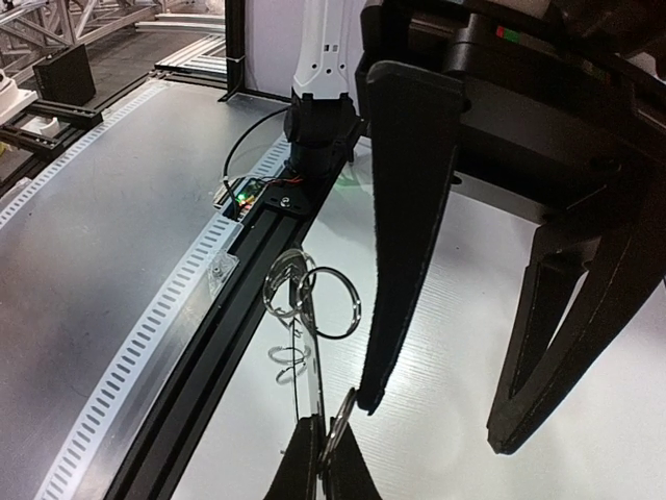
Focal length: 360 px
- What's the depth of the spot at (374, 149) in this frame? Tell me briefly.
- Maybe 0.069 m.
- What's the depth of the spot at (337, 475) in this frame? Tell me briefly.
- Maybe 0.065 m.
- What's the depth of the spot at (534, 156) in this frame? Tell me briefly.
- Maybe 0.092 m.
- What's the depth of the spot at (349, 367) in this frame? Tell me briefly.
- Maybe 0.362 m.
